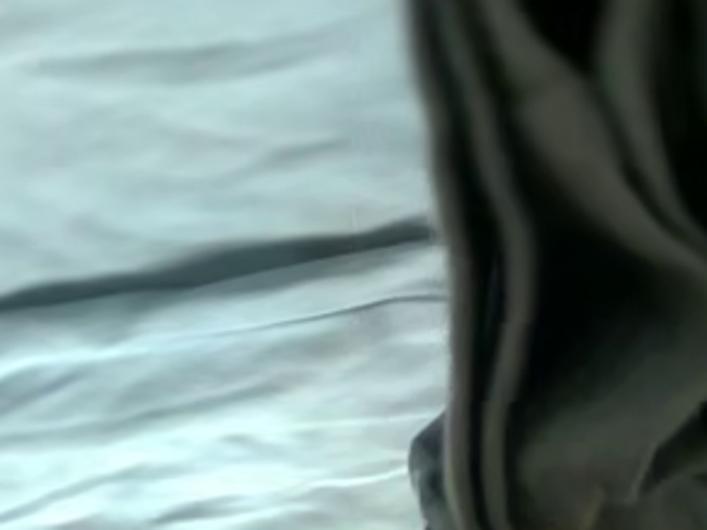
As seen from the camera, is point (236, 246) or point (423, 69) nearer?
point (423, 69)

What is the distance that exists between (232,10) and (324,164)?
32mm

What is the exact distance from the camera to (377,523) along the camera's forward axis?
21.6 centimetres

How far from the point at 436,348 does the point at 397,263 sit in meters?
0.025

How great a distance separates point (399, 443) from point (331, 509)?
1.28 inches

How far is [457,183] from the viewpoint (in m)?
0.148

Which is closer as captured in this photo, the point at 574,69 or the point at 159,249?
the point at 574,69

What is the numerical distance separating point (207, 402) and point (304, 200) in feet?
0.209

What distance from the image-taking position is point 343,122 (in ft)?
0.491

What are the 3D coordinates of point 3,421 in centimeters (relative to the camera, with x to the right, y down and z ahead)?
(-8.3, 3.8, 20.8)

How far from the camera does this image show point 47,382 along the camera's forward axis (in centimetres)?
19.8

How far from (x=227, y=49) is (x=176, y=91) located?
1.3cm

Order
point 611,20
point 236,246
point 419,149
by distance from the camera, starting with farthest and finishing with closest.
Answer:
point 236,246 → point 419,149 → point 611,20

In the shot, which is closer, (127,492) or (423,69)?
(423,69)

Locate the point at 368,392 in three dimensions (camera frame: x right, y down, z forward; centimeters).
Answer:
(0.4, 3.0, 18.9)

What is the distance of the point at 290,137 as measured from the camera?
0.503ft

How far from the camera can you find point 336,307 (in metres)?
0.172

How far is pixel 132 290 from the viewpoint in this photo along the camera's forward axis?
0.180 metres

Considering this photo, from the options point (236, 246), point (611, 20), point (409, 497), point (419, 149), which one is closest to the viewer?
point (611, 20)

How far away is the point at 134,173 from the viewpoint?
163mm

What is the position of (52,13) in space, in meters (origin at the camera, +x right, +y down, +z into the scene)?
(-0.050, -0.042, 0.145)

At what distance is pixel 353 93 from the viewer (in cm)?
14.6

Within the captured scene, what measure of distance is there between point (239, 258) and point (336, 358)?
0.033 metres
